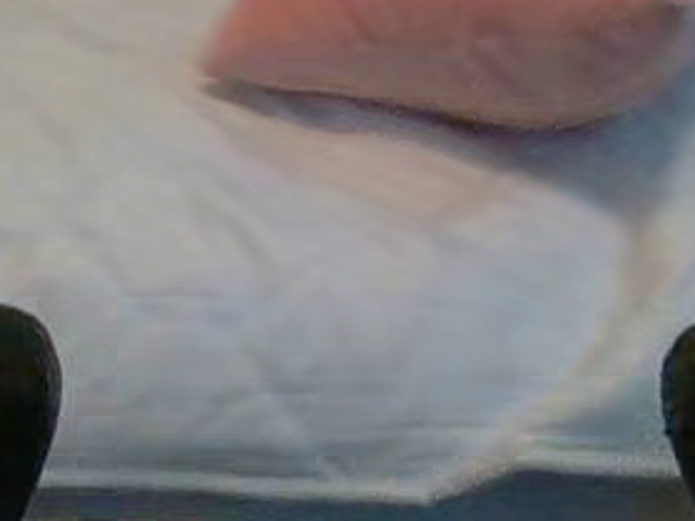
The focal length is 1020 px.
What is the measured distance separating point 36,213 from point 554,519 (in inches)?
10.77

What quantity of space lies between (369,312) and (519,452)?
86 millimetres

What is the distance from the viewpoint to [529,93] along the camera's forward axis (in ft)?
1.577

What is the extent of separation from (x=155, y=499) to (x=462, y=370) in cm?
13.8

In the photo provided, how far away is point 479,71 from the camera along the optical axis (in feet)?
1.600

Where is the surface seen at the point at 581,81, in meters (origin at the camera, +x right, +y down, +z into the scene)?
(0.105, -0.081, 0.465)

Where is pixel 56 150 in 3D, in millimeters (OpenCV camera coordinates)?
(-154, -58, 531)

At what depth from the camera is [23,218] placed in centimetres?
48.0

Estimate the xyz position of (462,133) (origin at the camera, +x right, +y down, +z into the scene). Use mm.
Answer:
(60, -66, 540)

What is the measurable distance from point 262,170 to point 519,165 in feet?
0.423

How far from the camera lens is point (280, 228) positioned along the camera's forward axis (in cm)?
47.9

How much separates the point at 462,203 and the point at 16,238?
0.212m

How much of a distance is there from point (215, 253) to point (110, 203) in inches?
2.57

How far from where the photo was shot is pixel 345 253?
0.467 meters

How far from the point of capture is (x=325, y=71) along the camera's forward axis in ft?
1.768

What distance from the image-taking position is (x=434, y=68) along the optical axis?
0.502 meters

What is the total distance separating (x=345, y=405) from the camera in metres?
0.420

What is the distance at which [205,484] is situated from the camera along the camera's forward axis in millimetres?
412
